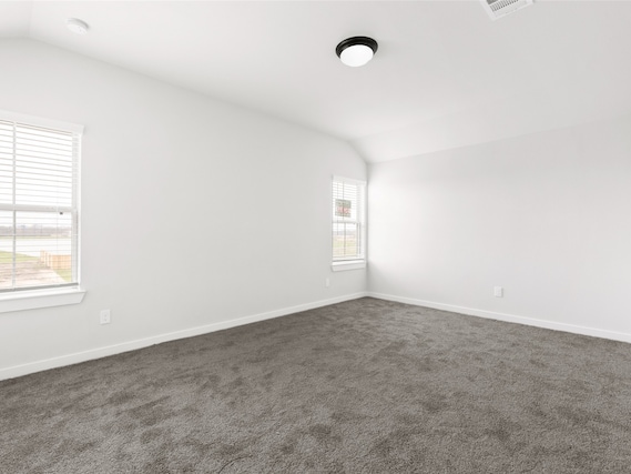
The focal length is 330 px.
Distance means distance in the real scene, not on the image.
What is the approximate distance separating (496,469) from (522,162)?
12.1ft

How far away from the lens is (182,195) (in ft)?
11.3

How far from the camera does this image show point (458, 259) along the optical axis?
15.6ft

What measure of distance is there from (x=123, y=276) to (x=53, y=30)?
2034 millimetres

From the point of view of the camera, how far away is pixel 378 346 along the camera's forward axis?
3.30 metres

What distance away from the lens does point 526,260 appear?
4.21 meters

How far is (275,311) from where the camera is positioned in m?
4.36

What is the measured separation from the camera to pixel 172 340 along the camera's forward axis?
11.0 ft

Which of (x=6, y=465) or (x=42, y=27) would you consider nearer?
(x=6, y=465)

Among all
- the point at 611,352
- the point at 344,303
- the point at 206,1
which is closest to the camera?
the point at 206,1

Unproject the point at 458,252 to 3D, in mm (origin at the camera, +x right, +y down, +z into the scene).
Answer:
(1996, 218, 4759)

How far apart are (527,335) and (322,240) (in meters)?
2.75

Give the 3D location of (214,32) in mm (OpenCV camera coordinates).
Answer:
(-770, -1550, 2498)

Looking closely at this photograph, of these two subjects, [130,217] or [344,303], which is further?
[344,303]

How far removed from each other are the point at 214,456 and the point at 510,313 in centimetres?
399

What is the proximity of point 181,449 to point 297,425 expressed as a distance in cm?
64

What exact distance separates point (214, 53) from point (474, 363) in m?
3.46

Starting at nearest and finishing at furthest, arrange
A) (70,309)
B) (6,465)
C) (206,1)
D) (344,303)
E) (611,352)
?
1. (6,465)
2. (206,1)
3. (70,309)
4. (611,352)
5. (344,303)

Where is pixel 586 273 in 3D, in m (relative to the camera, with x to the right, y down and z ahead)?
(2.99, 0.41, 3.82)

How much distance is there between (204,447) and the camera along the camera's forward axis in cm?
174

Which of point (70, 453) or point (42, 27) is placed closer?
point (70, 453)

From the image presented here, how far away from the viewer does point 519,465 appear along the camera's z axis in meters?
1.67

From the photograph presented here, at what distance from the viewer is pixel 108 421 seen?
6.38ft
